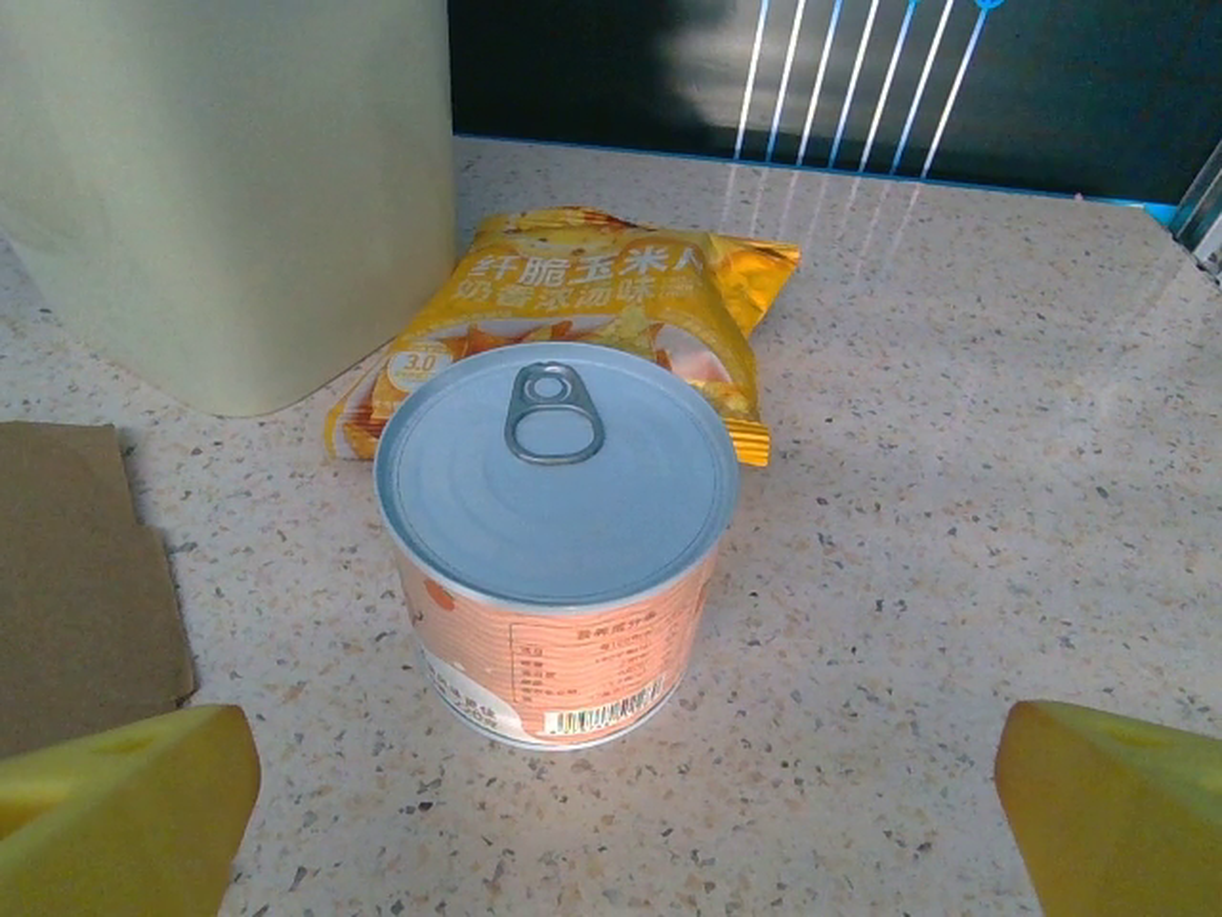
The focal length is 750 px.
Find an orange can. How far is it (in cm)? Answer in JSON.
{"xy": [554, 545], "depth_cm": 14.0}
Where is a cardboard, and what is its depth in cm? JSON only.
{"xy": [77, 574], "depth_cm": 19.7}
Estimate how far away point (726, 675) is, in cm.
19.2
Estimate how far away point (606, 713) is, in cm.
16.7
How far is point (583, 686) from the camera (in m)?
0.155
